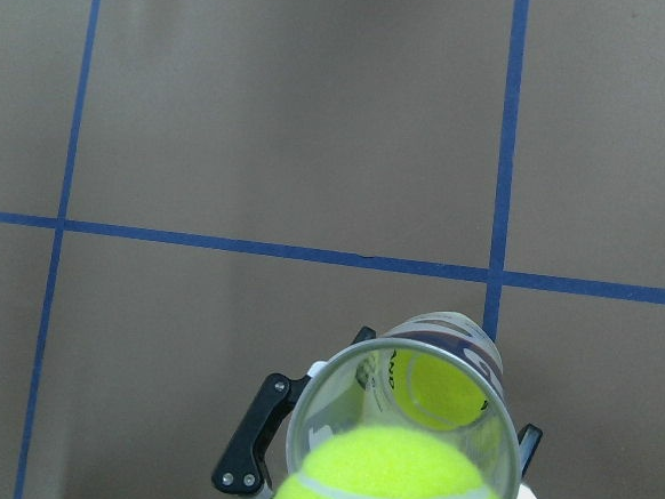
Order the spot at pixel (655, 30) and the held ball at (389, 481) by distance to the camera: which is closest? The held ball at (389, 481), by the look of it.
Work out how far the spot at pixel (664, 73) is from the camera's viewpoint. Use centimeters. It's 34.5 centimeters away.
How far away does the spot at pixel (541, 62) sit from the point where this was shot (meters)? Approximately 0.372 meters.
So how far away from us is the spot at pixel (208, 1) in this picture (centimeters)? The spot at pixel (208, 1) sits about 47.4 centimeters away.
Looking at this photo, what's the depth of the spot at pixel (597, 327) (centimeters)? The spot at pixel (597, 327) sits about 34.6 centimeters away.
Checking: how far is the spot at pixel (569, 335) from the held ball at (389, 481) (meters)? About 0.262 meters, straight-line.
